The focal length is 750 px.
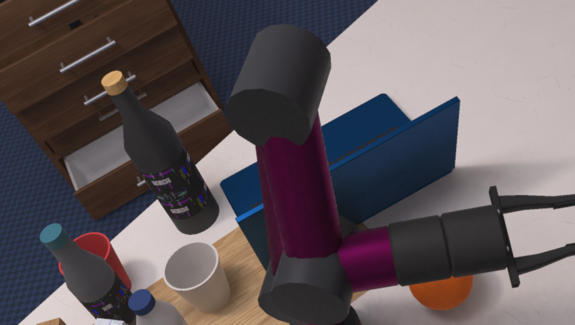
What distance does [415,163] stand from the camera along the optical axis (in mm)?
1027

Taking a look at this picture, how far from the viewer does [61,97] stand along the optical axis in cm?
194.2

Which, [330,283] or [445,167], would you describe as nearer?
[330,283]

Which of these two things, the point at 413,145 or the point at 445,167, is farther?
the point at 445,167

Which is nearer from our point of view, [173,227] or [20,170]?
[173,227]

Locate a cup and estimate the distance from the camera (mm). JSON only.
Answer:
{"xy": [193, 272], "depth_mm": 1095}

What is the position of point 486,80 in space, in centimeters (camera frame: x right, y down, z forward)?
(32.2, -13.2, 122.1)

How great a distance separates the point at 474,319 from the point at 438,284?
0.075 m

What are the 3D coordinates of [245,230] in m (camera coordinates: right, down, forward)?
(-0.053, 0.085, 0.937)

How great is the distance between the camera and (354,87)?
1.306m

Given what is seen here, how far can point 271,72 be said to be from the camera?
0.601 meters

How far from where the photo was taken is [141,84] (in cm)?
202.4

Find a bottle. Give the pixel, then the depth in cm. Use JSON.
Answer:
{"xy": [163, 160], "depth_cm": 107.3}

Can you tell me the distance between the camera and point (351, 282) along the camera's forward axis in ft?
2.228

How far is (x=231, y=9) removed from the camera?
8.882ft

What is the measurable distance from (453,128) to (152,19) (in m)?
1.090

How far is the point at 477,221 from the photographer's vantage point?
66.6 cm

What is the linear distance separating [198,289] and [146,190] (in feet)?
3.902

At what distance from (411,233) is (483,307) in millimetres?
335
